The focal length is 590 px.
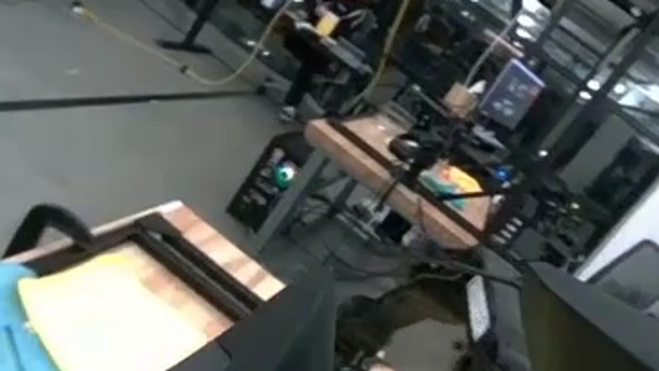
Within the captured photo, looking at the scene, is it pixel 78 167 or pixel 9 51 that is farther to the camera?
pixel 9 51

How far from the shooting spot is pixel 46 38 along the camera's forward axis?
138.82 inches

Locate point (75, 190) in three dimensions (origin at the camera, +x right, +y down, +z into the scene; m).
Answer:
(-1.053, 0.023, 2.512)

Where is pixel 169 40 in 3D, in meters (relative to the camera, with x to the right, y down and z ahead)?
(-1.257, -1.144, 4.731)

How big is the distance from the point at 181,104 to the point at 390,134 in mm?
1995

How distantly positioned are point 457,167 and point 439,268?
1.85 m

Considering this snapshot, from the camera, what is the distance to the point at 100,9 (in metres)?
4.45

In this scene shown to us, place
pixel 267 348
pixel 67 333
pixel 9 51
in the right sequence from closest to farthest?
pixel 267 348, pixel 67 333, pixel 9 51

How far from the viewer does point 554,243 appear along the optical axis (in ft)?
7.60

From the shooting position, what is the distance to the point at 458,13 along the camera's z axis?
4.32 m

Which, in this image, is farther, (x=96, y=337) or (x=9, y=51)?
(x=9, y=51)

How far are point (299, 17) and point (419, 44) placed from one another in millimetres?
912

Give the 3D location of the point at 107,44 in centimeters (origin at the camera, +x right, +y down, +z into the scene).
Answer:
(-146.4, -93.7, 399.6)

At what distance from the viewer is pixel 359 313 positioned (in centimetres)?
83.7

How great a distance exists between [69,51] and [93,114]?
0.68 m

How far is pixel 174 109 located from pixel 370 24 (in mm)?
1596

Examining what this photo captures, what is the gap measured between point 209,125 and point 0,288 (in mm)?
3252

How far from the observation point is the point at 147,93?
3.73m

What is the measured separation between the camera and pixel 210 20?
4869 mm

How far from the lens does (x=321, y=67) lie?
4.30 meters

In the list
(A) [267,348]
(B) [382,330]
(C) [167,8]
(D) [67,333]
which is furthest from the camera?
(C) [167,8]

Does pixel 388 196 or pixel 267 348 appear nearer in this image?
pixel 267 348

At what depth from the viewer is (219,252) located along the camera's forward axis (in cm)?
102.8
